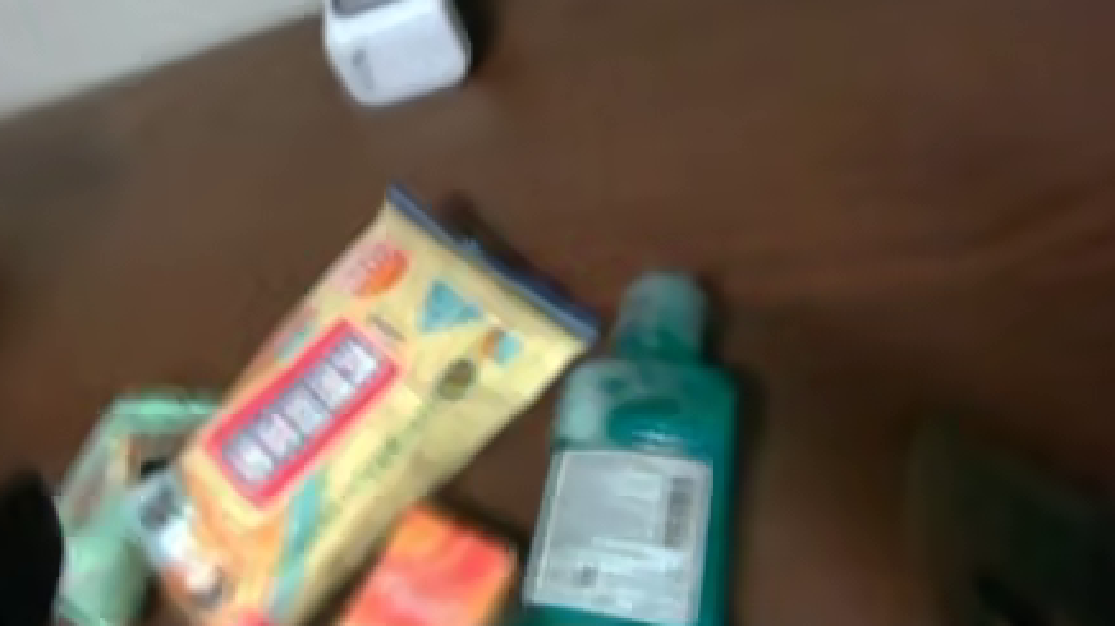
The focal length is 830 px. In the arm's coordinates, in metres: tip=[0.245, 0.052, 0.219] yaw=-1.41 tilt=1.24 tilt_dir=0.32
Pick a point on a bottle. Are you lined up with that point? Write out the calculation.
Bottle: pixel (635, 489)
Going straight down, the gripper lands: below the image
Offset right in the image ≈ -0.021 m
Offset up in the image ≈ 0.094 m
Image right, in the arm's axes = (cos(yaw), sin(yaw)) = (cos(-1.41), sin(-1.41)) = (0.160, -0.987)
Image up, in the arm's axes = (-sin(yaw), cos(yaw)) = (0.987, 0.160)
Move = offset right × image right + offset up × image up = -0.021 × (0.160, -0.987) + 0.094 × (0.987, 0.160) = (0.089, 0.036) m
New position = tip + move = (0.245, 0.052) + (0.089, 0.036) = (0.334, 0.088) m
Distance to move = √(0.089² + 0.036²) = 0.096 m
Lined up (within 0.02 m)? 0.096 ≥ 0.02, so no
